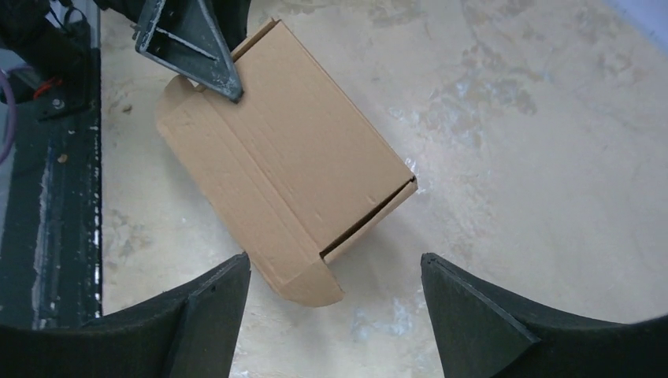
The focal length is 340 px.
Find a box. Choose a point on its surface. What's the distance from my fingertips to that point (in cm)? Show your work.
Where the fingertips would meet: at (336, 254), depth ≈ 14.8 cm
Box: at (302, 177), depth ≈ 26.6 cm
Forward = object depth - fingertip depth = 26.6 - 14.8 = 11.8 cm
Right of the fingertips ≈ -2.7 cm
Down from the fingertips ≈ -3.9 cm
Straight-line distance = √(forward² + right² + down²) = √(11.8² + (-2.7)² + (-3.9)²) = 12.7 cm
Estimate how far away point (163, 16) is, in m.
0.27
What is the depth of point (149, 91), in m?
0.48
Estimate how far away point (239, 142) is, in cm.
28.0
